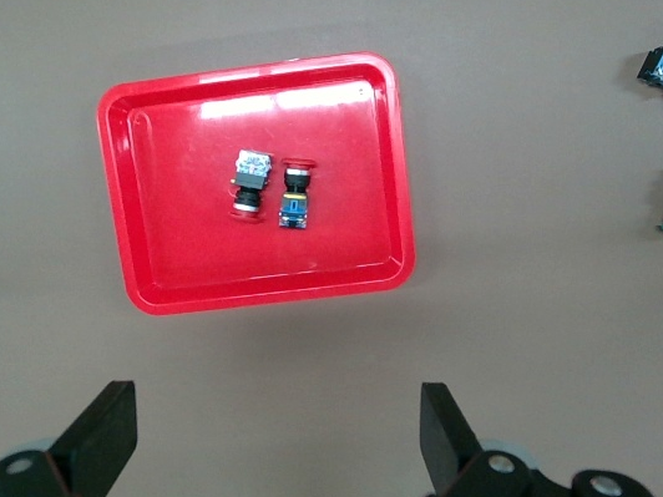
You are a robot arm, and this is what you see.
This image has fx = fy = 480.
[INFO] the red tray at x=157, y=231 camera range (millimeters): 575
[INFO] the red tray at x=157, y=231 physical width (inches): 13.1
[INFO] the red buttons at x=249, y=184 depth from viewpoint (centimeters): 53.7
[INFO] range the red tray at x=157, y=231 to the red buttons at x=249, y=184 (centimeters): 13.2
